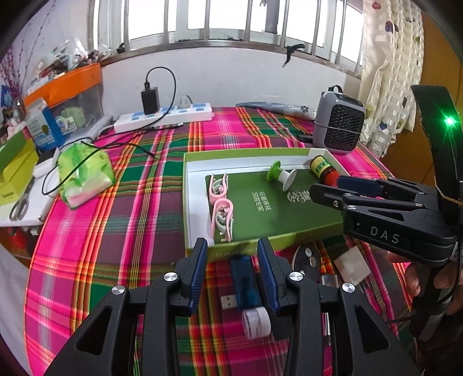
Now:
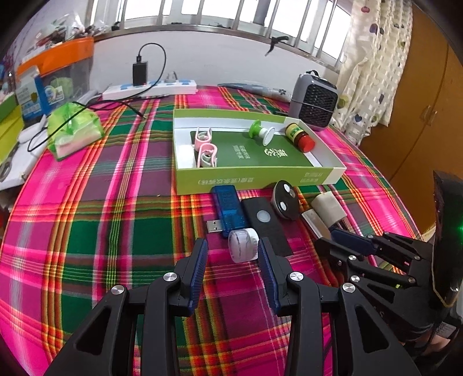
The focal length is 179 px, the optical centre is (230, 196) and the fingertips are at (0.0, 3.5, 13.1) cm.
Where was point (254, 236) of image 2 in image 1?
[265, 318]
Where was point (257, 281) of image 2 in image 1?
[266, 351]
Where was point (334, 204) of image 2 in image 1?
[358, 262]
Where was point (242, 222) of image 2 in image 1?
[255, 299]
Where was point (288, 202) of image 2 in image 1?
[308, 270]
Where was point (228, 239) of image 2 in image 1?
[241, 317]
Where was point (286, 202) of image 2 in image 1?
[306, 271]
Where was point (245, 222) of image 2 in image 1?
[258, 299]
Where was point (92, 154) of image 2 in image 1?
[104, 205]
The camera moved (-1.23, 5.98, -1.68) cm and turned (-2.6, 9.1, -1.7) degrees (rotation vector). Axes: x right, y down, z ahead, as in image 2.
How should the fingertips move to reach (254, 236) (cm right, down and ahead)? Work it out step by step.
Match in image 1: (265, 318)
Lens distortion: too large to triangulate
Depth ≈ 13.6 cm
Right of the camera = (x - centre x) × depth / focal length = (254 - 230) × 13.6 / 179 = 1.8 cm
Down from the camera = (y - centre y) × depth / focal length = (236 - 196) × 13.6 / 179 = 3.0 cm
Offset = (right, down, depth) - fingertips = (1.8, 3.0, 13.6) - (0.0, 3.5, 13.1) = (1.8, -0.5, 0.5) cm
If I closed now, would that point be between the fingertips? maybe
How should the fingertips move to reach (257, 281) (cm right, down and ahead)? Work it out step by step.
Match in image 1: (266, 351)
Lens distortion: too large to triangulate
Depth ≈ 13.6 cm
Right of the camera ≈ 2.2 cm
Down from the camera ≈ 7.0 cm
Offset = (right, down, depth) - fingertips = (2.2, 7.0, 13.6) - (0.0, 3.5, 13.1) = (2.2, 3.5, 0.5) cm
If I closed now, would that point be between the fingertips? no
